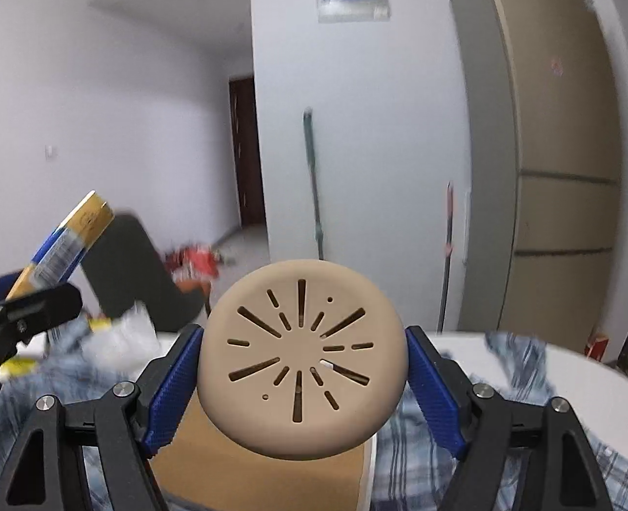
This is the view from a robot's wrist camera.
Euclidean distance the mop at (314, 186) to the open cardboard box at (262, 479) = 118.6 cm.
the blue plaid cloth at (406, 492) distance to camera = 20.0 cm.
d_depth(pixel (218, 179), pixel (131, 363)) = 316.5 cm.
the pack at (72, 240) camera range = 11.2 cm.
